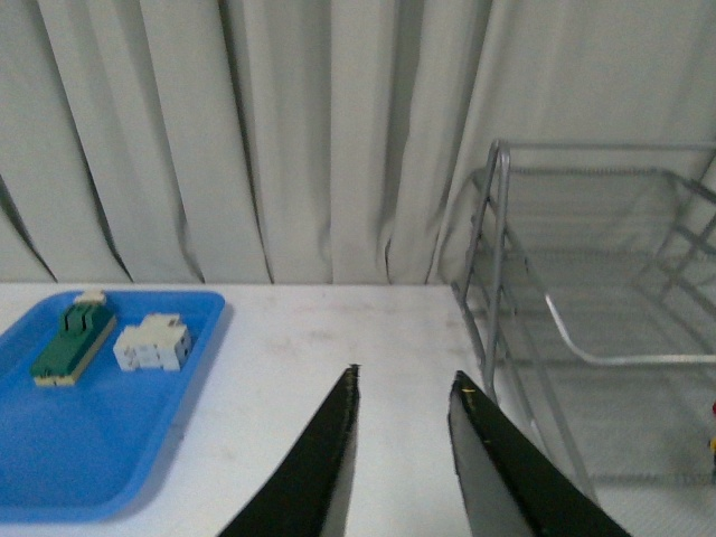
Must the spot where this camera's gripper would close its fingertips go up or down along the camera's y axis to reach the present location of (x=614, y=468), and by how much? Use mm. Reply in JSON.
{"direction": "down", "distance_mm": 163}

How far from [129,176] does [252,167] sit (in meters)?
0.162

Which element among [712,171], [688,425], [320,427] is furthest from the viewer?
[712,171]

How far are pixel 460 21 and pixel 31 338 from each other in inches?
25.57

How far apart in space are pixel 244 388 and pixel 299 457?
0.468 metres

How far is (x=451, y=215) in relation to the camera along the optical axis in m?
0.607

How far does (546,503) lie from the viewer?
63mm

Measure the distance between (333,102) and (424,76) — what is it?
0.107m

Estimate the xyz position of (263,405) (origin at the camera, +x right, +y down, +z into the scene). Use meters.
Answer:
(-0.104, 0.143, 0.491)

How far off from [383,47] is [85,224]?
18.51 inches

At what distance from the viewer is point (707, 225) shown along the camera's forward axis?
542 mm

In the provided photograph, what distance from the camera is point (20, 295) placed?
2.210 feet

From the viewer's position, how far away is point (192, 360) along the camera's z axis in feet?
1.662

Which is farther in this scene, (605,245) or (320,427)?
(605,245)

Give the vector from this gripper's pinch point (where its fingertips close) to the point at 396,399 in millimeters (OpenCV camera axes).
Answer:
(34, 118, 397)

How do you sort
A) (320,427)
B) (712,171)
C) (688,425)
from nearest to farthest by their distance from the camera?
(320,427), (688,425), (712,171)

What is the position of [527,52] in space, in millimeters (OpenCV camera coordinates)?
(188, -248, 492)

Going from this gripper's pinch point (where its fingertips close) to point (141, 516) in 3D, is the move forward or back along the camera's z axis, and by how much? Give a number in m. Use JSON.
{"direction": "forward", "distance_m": 0.282}

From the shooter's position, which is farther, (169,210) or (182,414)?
(169,210)

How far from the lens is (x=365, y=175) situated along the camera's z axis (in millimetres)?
567

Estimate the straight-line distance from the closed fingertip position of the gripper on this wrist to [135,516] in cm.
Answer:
39.4

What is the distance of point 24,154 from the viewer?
567 millimetres

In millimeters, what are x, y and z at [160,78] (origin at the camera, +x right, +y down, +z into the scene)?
(-225, -224, 506)

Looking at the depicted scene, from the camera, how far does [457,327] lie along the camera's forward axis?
60.7cm

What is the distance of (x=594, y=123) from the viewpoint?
52.9 centimetres

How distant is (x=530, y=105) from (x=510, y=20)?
3.81 inches
